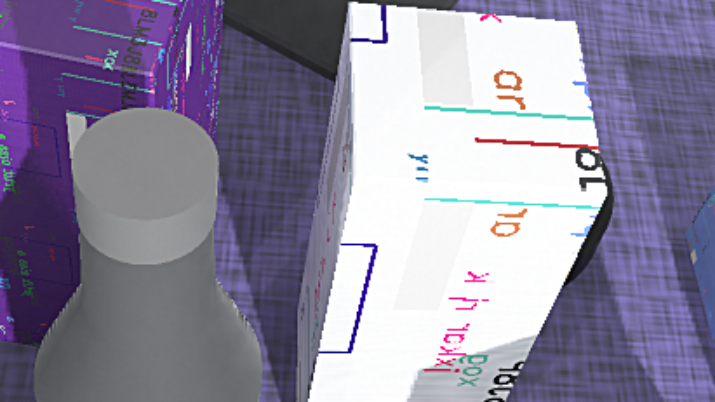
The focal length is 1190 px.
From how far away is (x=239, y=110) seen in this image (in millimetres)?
568

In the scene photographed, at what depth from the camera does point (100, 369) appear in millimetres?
299

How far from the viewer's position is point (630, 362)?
513 millimetres

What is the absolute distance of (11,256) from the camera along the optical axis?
17.08 inches

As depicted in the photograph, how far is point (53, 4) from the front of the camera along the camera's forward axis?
0.355m

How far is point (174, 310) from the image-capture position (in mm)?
282

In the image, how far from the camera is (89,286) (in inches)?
11.08

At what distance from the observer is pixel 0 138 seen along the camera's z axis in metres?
0.379
